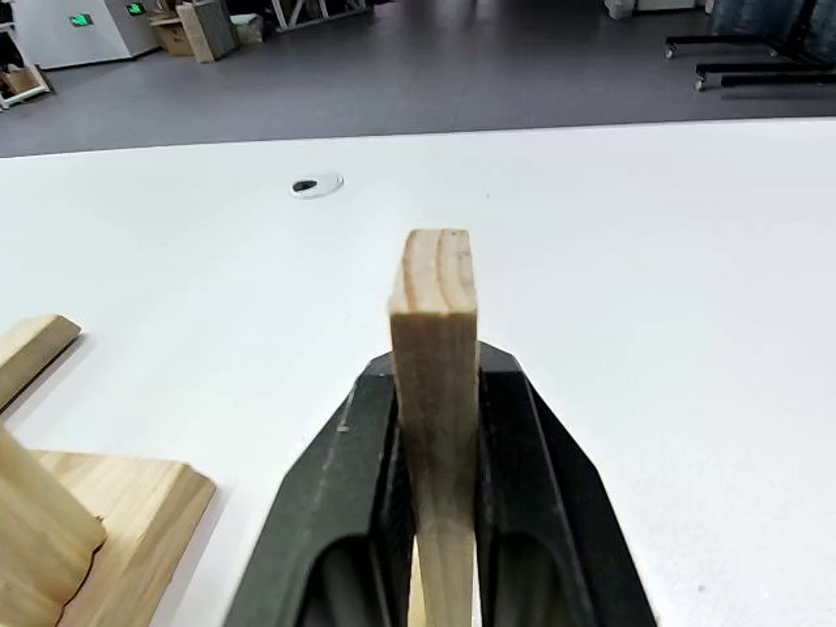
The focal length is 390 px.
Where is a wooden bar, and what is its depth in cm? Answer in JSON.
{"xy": [436, 299], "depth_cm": 5.9}
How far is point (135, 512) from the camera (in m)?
0.165
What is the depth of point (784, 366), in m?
0.216
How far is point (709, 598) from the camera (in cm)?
14.8
